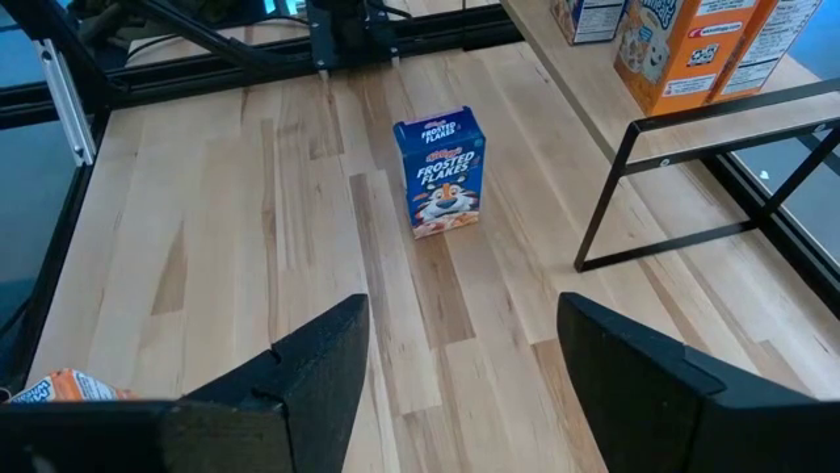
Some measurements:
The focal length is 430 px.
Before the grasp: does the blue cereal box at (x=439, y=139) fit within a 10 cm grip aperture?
yes
